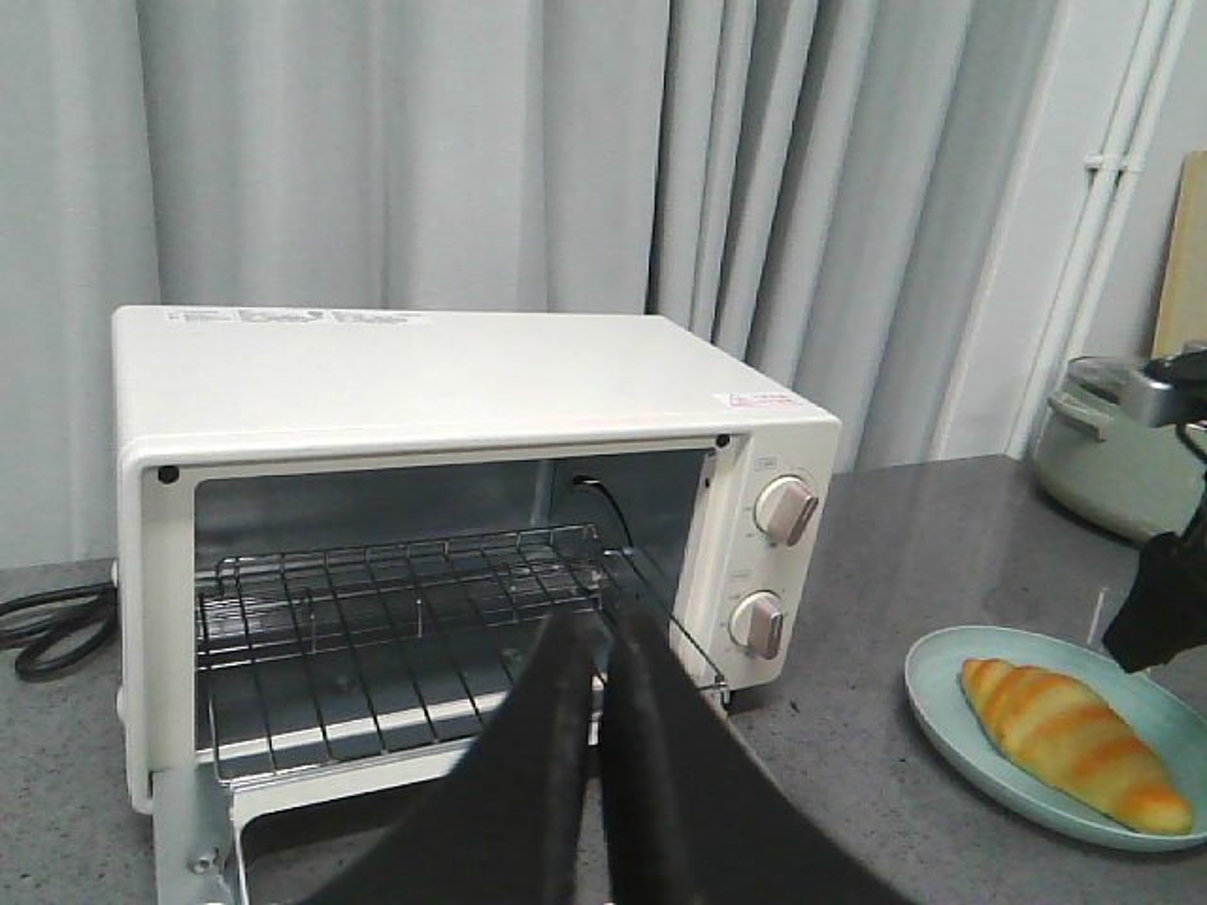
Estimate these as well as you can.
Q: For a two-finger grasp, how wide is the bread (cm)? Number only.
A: 5.8
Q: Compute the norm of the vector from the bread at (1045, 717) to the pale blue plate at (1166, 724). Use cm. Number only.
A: 11.9
